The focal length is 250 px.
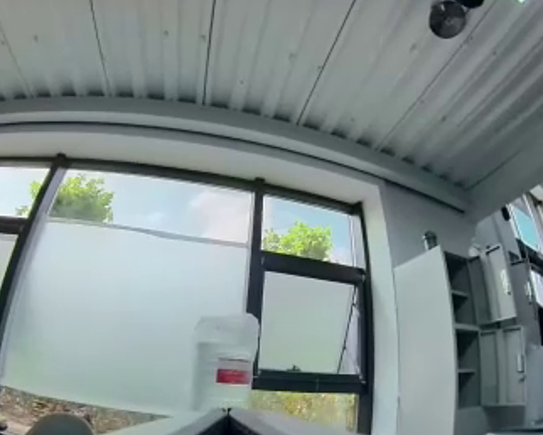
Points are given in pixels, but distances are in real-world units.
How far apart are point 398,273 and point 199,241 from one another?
4.599ft

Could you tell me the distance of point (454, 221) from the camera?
2.347 metres

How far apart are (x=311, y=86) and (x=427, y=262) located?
136.4cm

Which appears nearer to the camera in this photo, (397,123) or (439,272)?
(439,272)

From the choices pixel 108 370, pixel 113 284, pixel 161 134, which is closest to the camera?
pixel 108 370

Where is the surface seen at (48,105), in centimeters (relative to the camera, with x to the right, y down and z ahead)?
(-165.8, -100.2, 153.7)

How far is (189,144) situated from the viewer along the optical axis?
5.952ft

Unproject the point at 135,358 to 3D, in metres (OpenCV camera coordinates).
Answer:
(-0.826, 0.847, 1.248)

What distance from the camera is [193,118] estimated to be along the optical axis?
1.788 m

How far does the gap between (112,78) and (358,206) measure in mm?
2226

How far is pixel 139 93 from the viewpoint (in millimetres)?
1757

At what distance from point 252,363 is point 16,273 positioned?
1717mm

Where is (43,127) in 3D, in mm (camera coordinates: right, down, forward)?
(-1726, -837, 1550)

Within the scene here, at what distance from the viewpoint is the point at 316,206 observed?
228.6 centimetres

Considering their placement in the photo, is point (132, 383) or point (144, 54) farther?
point (144, 54)

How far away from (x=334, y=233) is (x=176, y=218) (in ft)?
4.307

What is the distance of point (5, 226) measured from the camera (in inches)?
52.28

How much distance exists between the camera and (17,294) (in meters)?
1.166

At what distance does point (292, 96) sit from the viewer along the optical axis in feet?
6.147

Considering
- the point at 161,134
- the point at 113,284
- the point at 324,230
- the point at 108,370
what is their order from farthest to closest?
the point at 324,230 → the point at 161,134 → the point at 113,284 → the point at 108,370

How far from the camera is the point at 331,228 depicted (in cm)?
223.2

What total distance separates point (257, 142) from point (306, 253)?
0.930 meters

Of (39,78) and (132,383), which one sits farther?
(39,78)
